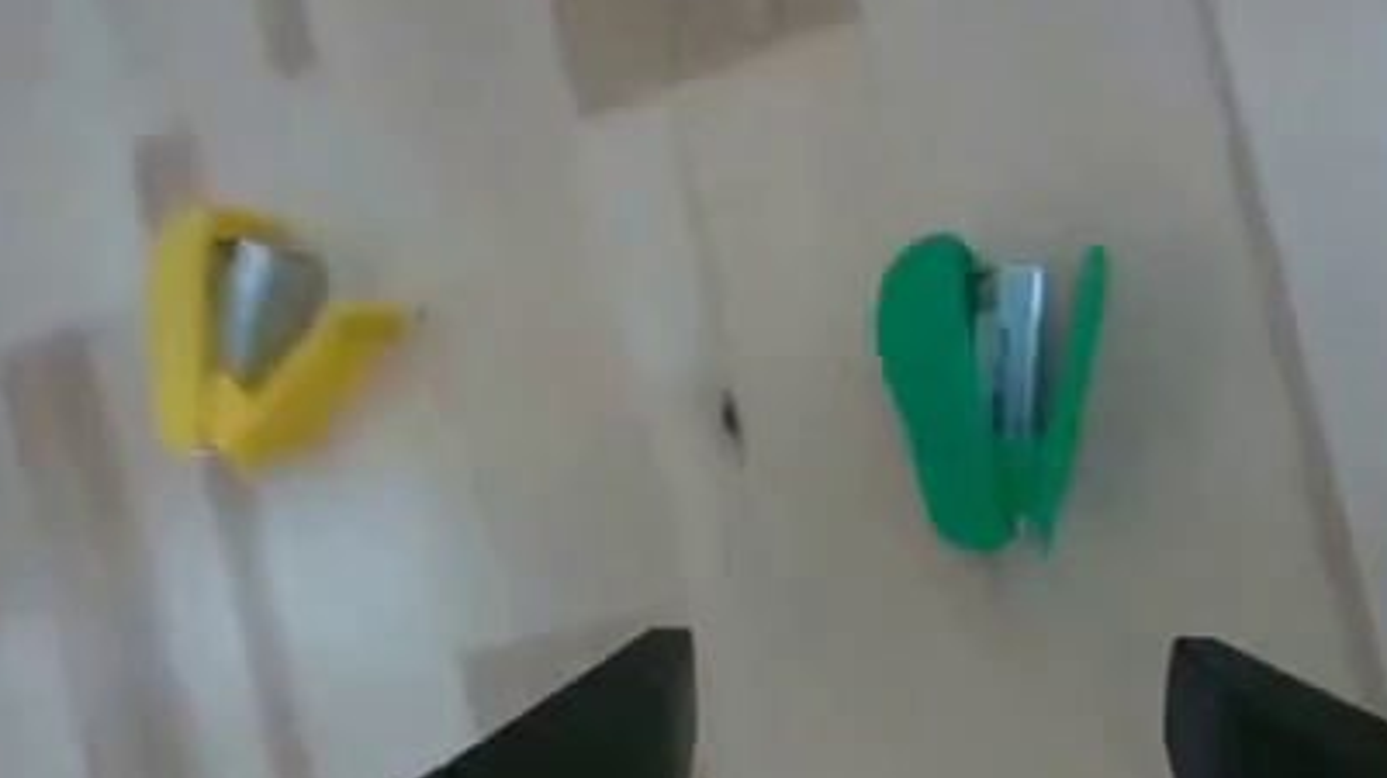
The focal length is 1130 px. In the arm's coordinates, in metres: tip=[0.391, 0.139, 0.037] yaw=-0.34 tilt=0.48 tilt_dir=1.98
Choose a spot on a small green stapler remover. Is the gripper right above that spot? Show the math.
Small green stapler remover: pixel (990, 382)
Where the gripper would land: (1019, 618)
Offset right in the picture ~ -0.001 m
Offset up in the picture ~ 0.030 m
Picture right, in the arm's axes = (cos(yaw), sin(yaw)) = (cos(-0.34), sin(-0.34)) = (0.943, -0.333)
Picture up, in the arm's axes = (-sin(yaw), cos(yaw)) = (0.333, 0.943)
Move = offset right * picture right + offset up * picture up = -0.001 * (0.943, -0.333) + 0.030 * (0.333, 0.943) = (0.009, 0.029) m
Goal = tip + move = (0.391, 0.139) + (0.009, 0.029) = (0.400, 0.168) m
Length of the move = sqrt(0.009**2 + 0.029**2) = 0.030 m
Lined up (within 0.02 m)? 0.030 >= 0.02, so no
